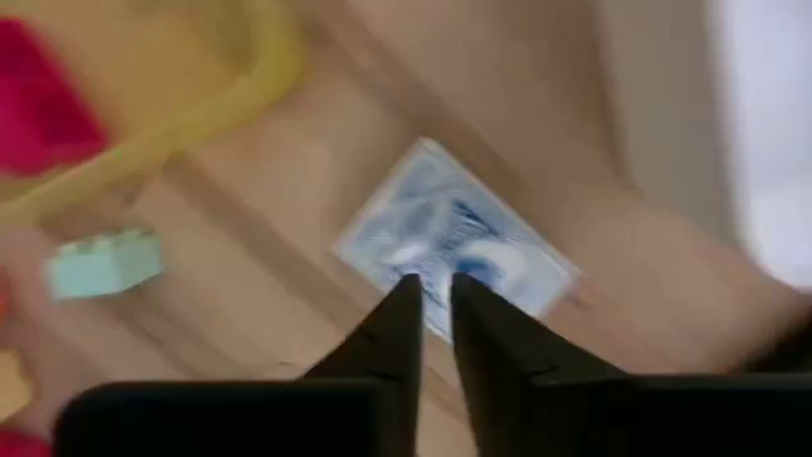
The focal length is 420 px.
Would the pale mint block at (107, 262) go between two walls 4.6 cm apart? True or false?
true
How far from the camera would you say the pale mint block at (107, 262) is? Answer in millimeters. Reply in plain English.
The pale mint block at (107, 262) has a depth from the camera of 192 mm.
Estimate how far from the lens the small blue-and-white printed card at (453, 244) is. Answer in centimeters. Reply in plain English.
The distance from the camera to the small blue-and-white printed card at (453, 244) is 20.6 cm.
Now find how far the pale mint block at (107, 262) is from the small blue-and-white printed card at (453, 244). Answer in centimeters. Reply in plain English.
The 3D distance between the small blue-and-white printed card at (453, 244) and the pale mint block at (107, 262) comes to 16.4 cm.
